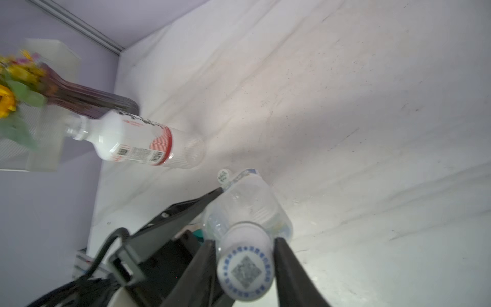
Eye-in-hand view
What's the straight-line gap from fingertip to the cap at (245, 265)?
0.016 m
